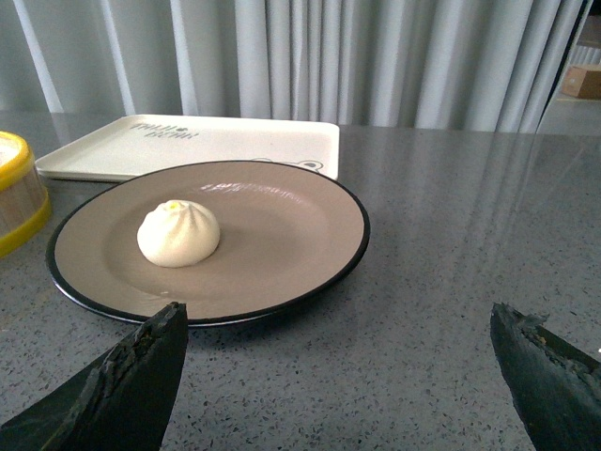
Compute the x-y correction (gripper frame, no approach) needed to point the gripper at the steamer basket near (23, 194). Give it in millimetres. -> 256 millimetres to the left / 68 millimetres down
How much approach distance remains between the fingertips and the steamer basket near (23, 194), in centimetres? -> 22.5 centimetres
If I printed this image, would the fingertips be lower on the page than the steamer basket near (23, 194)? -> yes
